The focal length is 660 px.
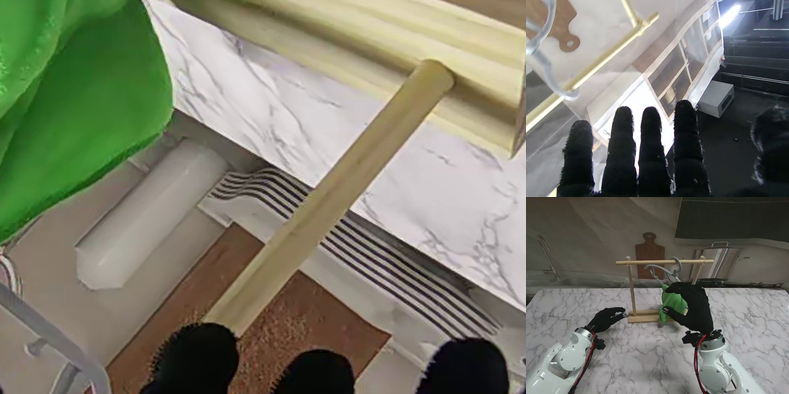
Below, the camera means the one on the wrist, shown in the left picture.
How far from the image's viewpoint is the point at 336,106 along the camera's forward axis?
1.284ft

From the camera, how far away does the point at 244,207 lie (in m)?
0.564

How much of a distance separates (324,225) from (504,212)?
14.8 centimetres

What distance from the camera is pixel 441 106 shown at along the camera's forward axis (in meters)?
0.290

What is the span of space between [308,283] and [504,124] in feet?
0.910

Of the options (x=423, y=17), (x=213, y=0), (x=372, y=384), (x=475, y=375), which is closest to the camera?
(x=475, y=375)

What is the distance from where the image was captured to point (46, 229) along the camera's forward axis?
0.592 m

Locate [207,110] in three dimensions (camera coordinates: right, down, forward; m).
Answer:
(-0.046, -0.069, 0.549)

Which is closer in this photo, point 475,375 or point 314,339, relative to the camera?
point 475,375

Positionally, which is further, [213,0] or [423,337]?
[423,337]

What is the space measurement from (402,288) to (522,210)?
0.174 m

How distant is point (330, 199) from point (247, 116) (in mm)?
254

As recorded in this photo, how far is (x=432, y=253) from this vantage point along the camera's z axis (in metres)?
0.479

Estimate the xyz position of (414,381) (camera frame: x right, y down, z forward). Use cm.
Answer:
(11.2, 13.8, 48.7)

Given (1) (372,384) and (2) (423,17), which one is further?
(1) (372,384)

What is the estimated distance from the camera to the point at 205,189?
1.913 feet

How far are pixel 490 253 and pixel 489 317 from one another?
0.096 meters

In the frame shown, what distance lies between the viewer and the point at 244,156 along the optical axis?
591 millimetres

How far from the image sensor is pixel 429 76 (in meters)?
0.267

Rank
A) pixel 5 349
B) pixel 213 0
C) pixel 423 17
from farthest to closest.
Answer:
pixel 5 349 > pixel 213 0 > pixel 423 17

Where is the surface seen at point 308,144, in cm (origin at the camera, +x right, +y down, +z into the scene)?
(3.0, -3.5, 46.7)

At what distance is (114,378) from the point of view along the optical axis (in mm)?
514

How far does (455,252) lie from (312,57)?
0.619ft
